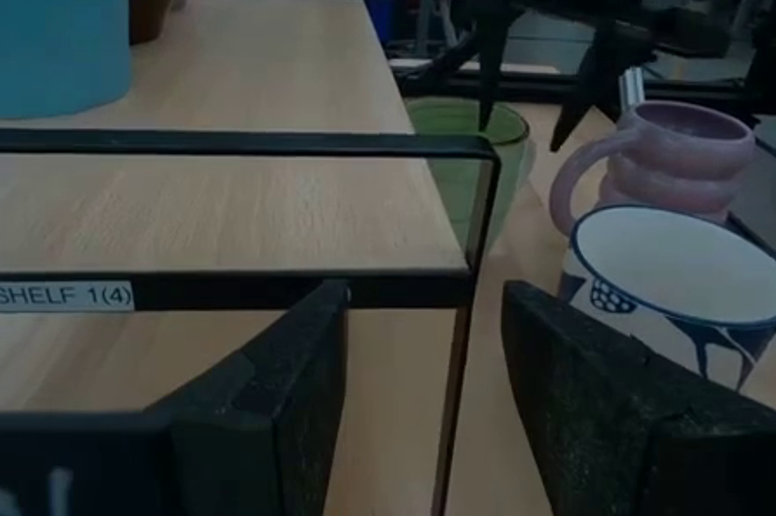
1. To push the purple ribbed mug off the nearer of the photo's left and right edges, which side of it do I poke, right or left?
left
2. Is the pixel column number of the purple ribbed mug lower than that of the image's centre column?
no
